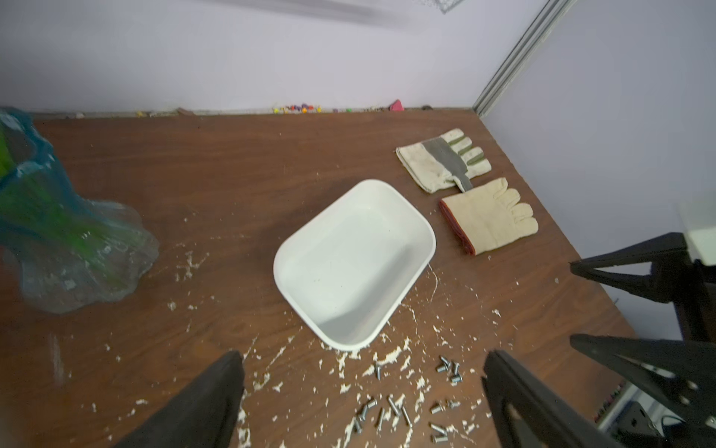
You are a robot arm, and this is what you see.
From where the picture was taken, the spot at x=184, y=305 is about 31.7 cm away.
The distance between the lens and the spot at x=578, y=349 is 19.5 cm.
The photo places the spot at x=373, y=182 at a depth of 43.1 cm.
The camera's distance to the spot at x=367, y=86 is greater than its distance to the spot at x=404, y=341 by 21.5 cm.
